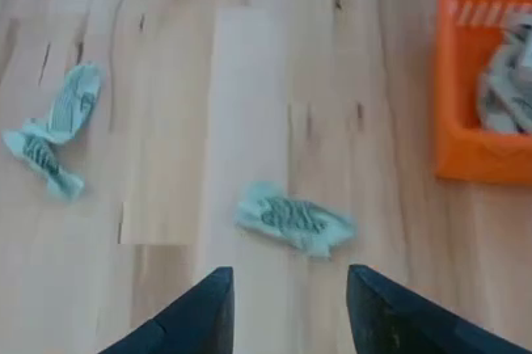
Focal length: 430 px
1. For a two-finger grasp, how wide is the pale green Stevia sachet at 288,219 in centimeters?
2 centimetres
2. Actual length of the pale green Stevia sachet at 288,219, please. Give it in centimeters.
5 centimetres
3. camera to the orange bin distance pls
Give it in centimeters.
17 centimetres
